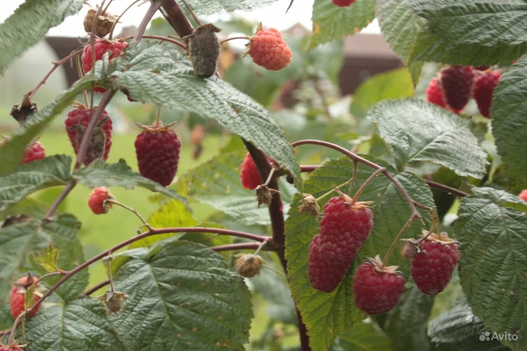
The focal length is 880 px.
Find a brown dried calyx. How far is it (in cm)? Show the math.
Location: (101, 24)
Opposite edges: (84, 20), (113, 24)
Size in the image = sqrt((113 - 84)^2 + (24 - 20)^2) = 29 px
Actual size: about 1.2 cm
Distance = focal length * actual size / size in the image = 880 * 1.2 / 29 = 36.4 cm
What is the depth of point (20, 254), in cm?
28.9
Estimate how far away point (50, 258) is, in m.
0.415
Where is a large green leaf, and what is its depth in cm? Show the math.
Location: (200, 98)
Opposite edges: (124, 55), (298, 166)
Size in the image = sqrt((298 - 124)^2 + (166 - 55)^2) = 206 px
Actual size: about 7.7 cm
Distance = focal length * actual size / size in the image = 880 * 7.7 / 206 = 32.9 cm
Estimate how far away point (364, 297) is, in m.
0.360
